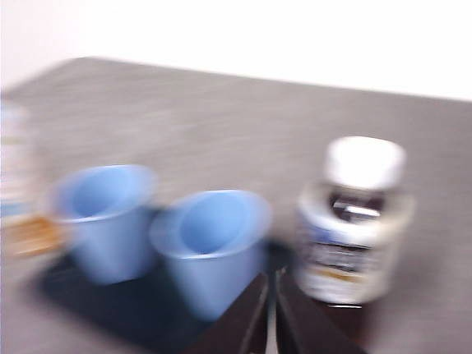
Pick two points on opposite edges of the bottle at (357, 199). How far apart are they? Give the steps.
Physical size ≈ 12.2 cm
Opposite edges: (324, 303), (377, 138)
Size in pixels = √((377 - 324)² + (303 - 138)²) = 173 px
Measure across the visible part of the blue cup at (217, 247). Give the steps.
Physical size ≈ 13.8 cm
Opposite edges: (172, 274), (269, 218)
Size in pixels = √((269 - 172)² + (274 - 218)²) = 112 px
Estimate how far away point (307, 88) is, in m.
0.751
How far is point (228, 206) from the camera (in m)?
0.361
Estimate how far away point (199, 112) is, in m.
0.704
